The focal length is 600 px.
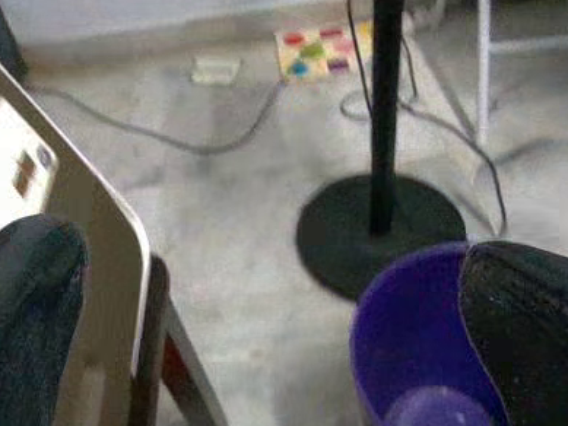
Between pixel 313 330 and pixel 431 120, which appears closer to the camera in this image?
pixel 313 330

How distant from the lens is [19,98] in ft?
1.058

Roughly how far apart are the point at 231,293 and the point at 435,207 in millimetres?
387

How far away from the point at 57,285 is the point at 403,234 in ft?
3.206

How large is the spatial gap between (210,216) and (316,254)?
0.222m

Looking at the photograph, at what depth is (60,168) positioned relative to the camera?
0.340 meters

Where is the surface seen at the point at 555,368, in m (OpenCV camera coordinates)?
(0.034, 0.020, 0.078)

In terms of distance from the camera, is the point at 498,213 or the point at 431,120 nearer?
the point at 498,213

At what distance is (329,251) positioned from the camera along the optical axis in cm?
102.5

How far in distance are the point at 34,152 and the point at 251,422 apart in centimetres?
65.2

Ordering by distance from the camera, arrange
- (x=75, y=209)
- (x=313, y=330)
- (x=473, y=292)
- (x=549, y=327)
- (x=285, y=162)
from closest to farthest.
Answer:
1. (x=549, y=327)
2. (x=473, y=292)
3. (x=75, y=209)
4. (x=313, y=330)
5. (x=285, y=162)

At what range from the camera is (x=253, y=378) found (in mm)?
907

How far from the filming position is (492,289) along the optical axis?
95 mm

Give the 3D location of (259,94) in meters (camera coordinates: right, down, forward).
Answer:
(-0.058, -0.264, 1.326)

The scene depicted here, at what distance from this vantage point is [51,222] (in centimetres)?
8.9

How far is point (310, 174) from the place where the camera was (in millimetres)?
1159

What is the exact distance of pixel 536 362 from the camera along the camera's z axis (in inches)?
3.26

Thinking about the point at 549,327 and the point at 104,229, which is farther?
the point at 104,229

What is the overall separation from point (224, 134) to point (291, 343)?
0.507 metres

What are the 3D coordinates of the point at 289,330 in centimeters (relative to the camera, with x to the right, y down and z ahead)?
(0.7, 19.0, 95.3)

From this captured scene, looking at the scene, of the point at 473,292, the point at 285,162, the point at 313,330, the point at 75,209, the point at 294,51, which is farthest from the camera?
the point at 294,51

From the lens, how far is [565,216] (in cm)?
106.3
